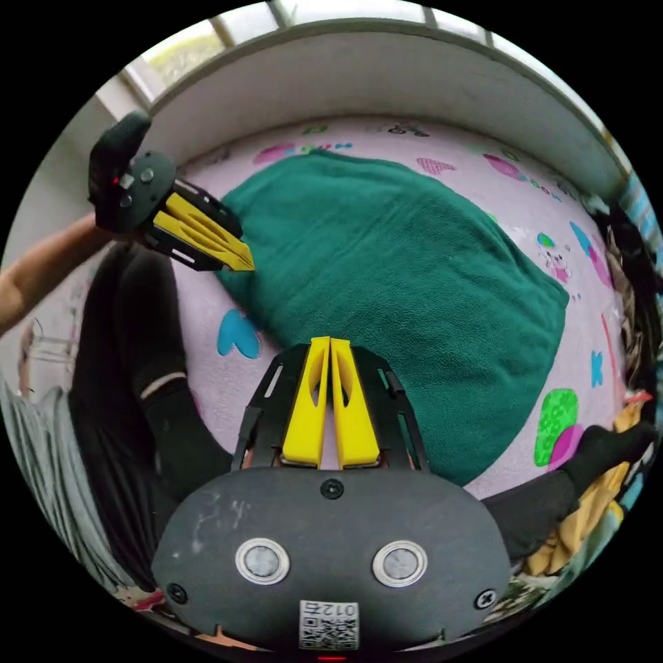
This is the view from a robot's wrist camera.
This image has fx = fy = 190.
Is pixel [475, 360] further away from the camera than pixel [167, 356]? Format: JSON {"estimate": false}
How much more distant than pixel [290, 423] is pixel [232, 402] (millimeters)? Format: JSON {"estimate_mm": 175}
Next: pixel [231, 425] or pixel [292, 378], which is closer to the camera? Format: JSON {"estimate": "pixel [292, 378]"}
